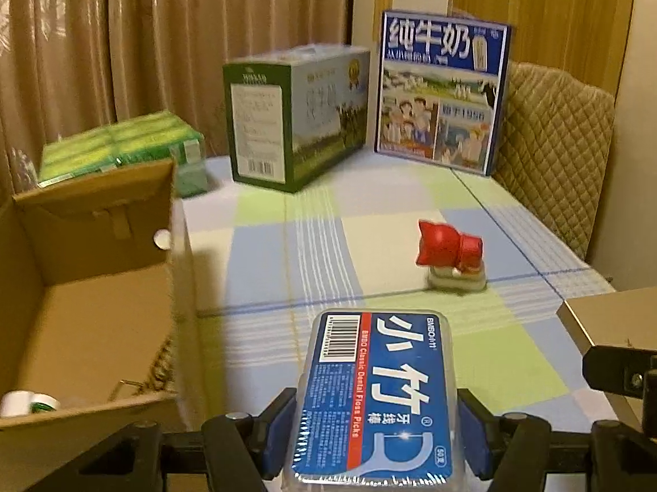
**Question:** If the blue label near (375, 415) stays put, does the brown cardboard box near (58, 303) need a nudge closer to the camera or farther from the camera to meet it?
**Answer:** Closer.

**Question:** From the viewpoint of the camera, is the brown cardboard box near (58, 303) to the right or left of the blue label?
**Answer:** Left.

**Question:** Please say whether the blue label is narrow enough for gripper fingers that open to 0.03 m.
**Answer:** No.

